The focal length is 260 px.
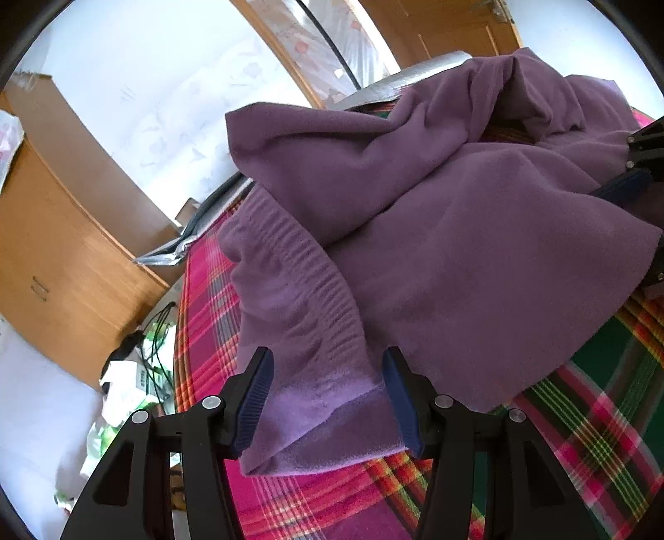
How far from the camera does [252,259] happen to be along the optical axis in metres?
0.166

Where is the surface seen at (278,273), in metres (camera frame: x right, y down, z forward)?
(-0.034, -0.008, 0.163)

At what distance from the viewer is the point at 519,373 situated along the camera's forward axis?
0.087 m

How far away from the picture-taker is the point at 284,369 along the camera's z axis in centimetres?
13.7

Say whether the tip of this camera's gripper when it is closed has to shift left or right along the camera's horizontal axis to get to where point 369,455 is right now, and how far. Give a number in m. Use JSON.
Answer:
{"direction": "right", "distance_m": 0.018}

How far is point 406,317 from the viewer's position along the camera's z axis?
12.9cm

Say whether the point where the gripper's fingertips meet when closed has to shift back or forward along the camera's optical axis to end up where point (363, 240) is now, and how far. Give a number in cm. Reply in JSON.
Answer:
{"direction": "forward", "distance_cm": 4.8}

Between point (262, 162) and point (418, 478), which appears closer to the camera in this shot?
point (418, 478)

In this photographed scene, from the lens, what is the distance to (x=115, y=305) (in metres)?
0.695

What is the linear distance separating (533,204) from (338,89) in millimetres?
1744

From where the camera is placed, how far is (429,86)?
6.68 inches

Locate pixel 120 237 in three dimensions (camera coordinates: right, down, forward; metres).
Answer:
(-0.719, -0.165, 0.647)

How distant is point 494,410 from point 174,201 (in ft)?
4.717

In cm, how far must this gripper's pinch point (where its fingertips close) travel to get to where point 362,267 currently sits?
6.3

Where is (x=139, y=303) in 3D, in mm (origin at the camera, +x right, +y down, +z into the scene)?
(-697, 61, 743)

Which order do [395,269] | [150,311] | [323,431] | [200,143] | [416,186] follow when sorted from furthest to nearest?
1. [200,143]
2. [150,311]
3. [416,186]
4. [395,269]
5. [323,431]

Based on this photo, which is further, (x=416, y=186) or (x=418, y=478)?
(x=416, y=186)

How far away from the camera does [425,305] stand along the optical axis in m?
0.126

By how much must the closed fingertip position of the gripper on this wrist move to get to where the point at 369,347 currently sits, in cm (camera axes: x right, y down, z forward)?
(2.1, -0.2, 0.1)

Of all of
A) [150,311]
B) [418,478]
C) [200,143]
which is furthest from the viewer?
[200,143]

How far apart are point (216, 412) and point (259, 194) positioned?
13.8cm

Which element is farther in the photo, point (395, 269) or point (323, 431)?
point (395, 269)

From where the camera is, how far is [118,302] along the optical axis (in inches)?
27.51

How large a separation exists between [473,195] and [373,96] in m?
0.431

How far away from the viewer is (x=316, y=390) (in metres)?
0.117

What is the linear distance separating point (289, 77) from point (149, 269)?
1111mm

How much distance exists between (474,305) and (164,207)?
1.424 metres
